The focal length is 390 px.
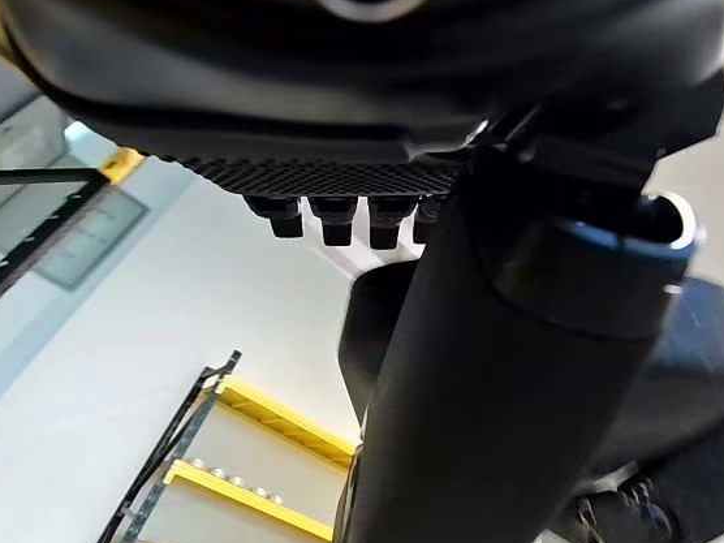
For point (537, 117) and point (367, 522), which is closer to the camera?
point (537, 117)

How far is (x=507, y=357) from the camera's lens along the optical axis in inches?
2.46

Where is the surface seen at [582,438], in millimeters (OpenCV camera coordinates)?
(37, 28, 66)

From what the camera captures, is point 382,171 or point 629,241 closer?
point 629,241

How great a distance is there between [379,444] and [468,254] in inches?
1.71

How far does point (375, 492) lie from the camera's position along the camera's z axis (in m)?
0.081

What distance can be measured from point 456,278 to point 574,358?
22 mm

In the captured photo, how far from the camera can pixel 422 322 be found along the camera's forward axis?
6.9 cm

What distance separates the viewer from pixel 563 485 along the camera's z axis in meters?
0.070

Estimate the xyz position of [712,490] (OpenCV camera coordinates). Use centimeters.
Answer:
(17.5, 10.9, 19.2)

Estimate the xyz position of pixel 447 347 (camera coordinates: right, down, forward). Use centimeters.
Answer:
(1.4, 1.3, 6.6)

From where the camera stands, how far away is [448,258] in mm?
64

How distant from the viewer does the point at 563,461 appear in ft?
0.223

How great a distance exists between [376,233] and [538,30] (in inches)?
4.19

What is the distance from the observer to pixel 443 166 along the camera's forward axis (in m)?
0.073

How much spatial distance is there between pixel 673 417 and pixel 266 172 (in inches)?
7.21

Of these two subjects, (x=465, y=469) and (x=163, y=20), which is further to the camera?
(x=465, y=469)

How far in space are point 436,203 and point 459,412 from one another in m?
0.075

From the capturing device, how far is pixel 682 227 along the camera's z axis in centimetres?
5.8

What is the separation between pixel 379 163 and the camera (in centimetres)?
6.9

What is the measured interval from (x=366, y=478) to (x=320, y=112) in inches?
2.82
